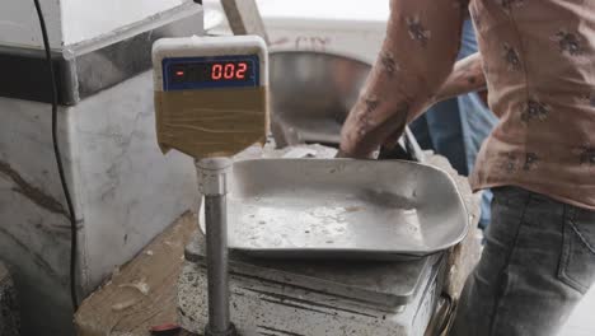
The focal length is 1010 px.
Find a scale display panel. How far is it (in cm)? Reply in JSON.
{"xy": [210, 94], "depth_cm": 121.7}
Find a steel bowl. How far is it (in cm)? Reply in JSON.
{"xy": [313, 96], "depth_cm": 221.4}
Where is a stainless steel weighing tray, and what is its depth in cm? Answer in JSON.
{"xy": [341, 208], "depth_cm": 153.7}
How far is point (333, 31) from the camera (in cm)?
277.4
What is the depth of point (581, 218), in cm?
145.5
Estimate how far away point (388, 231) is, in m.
1.485
